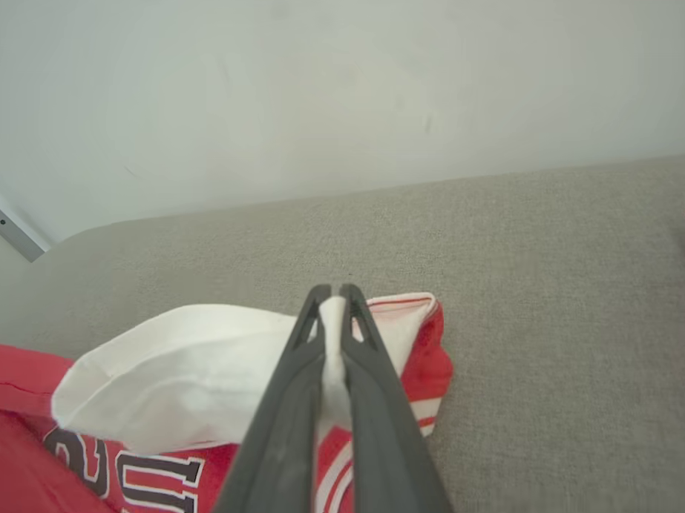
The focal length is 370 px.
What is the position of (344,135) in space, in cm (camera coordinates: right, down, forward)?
(0.3, -16.7, 50.4)

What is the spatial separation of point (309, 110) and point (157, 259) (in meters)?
0.274

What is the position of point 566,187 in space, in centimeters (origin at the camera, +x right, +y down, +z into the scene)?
(17.7, -5.4, 28.5)

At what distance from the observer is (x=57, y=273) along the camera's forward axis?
0.466m

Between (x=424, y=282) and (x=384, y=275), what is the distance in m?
0.030

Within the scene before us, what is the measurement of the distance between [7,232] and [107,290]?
758mm

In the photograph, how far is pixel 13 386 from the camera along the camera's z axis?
0.198m

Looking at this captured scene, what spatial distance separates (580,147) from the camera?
0.420 m

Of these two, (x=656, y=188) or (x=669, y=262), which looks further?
(x=656, y=188)

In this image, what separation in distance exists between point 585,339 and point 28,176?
3.443 ft

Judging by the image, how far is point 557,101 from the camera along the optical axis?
0.397 meters

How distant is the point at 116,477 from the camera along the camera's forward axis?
0.646 ft

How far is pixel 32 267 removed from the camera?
0.539 m

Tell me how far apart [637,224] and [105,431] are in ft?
0.988

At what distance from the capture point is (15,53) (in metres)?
0.573

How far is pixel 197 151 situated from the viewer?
60.4cm

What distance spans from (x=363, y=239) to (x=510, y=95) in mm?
263

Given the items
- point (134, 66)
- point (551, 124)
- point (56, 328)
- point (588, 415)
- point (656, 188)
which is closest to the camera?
point (588, 415)

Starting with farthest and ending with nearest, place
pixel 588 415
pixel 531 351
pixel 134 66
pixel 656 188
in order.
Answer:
pixel 134 66 > pixel 656 188 > pixel 531 351 > pixel 588 415

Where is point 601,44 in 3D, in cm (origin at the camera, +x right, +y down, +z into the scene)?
(25.9, -21.3, 35.1)

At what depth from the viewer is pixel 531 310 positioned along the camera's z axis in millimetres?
205

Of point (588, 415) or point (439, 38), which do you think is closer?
point (588, 415)

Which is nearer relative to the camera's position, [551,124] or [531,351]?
[531,351]
